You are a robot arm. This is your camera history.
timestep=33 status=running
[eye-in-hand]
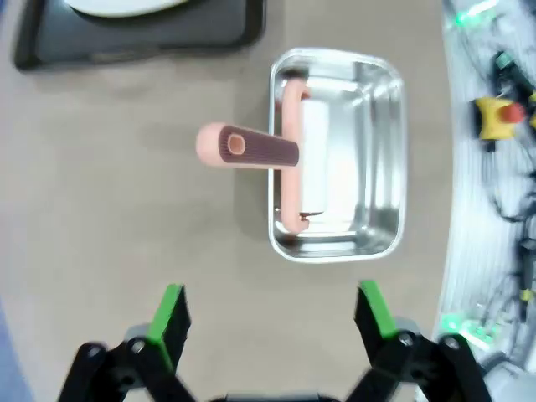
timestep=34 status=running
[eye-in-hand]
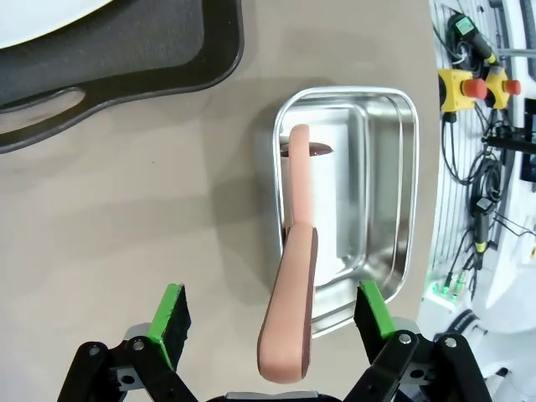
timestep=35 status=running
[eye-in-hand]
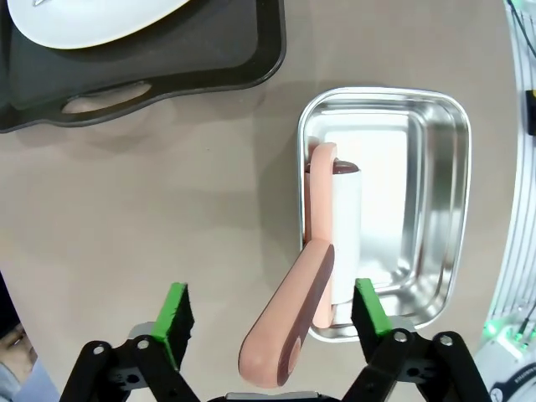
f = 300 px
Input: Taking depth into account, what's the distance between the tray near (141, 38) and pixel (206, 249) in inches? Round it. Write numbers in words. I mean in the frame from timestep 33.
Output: nine inches
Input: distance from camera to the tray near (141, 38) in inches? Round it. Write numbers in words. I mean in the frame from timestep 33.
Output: eleven inches
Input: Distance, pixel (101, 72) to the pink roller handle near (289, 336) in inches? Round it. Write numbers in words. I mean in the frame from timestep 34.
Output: seven inches
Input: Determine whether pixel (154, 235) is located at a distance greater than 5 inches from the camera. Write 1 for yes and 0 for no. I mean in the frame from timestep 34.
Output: 1
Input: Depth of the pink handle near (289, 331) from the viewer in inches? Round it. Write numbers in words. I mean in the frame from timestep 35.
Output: four inches
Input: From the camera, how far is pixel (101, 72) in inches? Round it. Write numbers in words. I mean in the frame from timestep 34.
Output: six inches
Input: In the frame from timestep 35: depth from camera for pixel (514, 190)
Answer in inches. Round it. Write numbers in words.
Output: ten inches
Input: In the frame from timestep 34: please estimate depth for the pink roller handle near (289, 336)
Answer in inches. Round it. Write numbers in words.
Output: four inches
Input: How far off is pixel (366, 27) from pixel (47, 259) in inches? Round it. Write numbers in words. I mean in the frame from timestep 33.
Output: eighteen inches
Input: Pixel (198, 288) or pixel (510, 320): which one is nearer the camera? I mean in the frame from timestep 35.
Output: pixel (198, 288)
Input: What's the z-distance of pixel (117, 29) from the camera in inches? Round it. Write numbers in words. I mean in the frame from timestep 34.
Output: six inches
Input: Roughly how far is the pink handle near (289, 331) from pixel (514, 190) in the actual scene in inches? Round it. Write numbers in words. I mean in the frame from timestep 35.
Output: twelve inches
